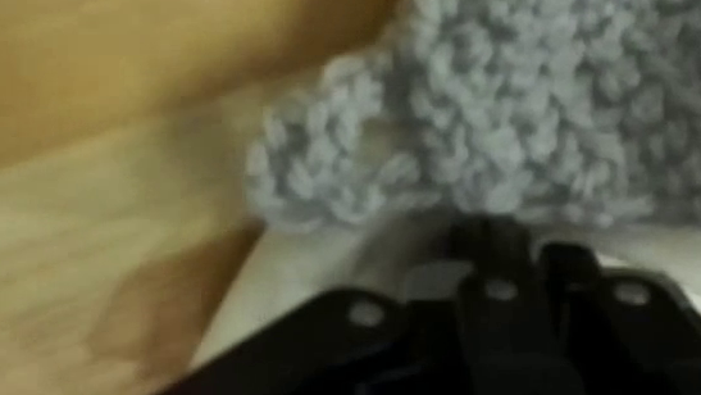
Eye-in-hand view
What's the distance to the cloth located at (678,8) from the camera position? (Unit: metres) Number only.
0.139

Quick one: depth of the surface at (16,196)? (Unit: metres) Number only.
0.132

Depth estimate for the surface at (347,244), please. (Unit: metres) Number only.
0.147

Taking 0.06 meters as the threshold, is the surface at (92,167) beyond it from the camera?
yes

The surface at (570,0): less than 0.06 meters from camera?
no

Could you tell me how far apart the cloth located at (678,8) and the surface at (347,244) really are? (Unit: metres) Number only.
0.061

